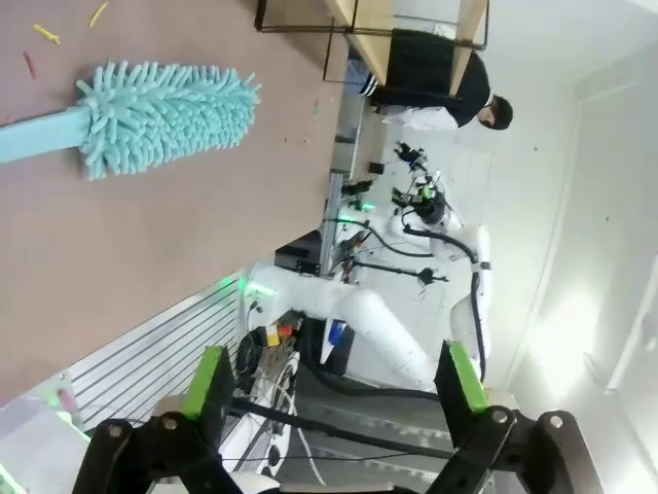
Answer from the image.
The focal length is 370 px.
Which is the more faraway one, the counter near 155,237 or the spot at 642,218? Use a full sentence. Of the counter near 155,237 and the spot at 642,218, the one sitting further away is the spot at 642,218.
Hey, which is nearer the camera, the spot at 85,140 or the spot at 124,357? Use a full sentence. In this photo, of the spot at 85,140 and the spot at 124,357, the one closer to the camera is the spot at 85,140.
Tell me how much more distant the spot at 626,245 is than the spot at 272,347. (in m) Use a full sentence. The depth gap between the spot at 272,347 and the farther spot at 626,245 is 0.73 metres.
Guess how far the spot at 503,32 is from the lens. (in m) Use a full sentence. The picture puts the spot at 503,32 at a depth of 2.54 metres.
